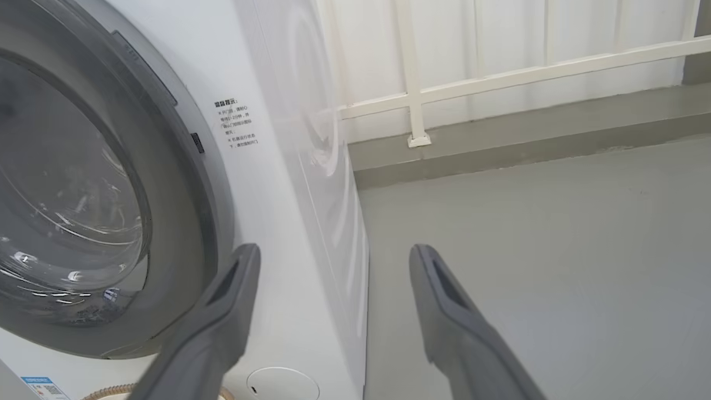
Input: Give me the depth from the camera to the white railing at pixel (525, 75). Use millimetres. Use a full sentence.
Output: The range from the camera to the white railing at pixel (525, 75) is 1005 mm.
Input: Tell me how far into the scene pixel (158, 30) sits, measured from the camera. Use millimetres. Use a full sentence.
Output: Seen from the camera, pixel (158, 30) lies at a depth of 281 mm.
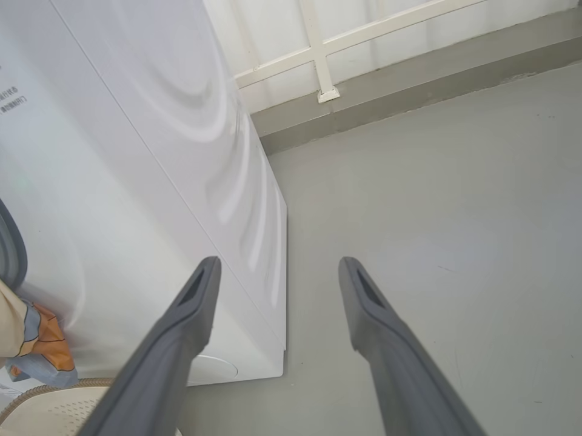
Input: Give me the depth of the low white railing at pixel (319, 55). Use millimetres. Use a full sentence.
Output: The range from the camera to the low white railing at pixel (319, 55) is 813 mm.
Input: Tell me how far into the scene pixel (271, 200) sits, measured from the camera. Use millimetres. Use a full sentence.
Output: Seen from the camera, pixel (271, 200) lies at a depth of 554 mm.
